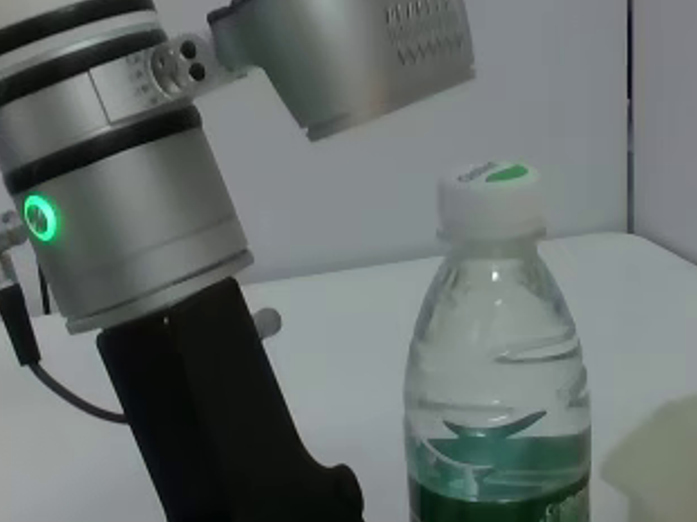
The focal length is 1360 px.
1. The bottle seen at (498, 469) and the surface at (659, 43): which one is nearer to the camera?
The bottle seen at (498, 469)
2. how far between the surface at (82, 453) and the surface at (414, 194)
0.331 m
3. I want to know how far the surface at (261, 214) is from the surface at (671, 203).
0.271 m
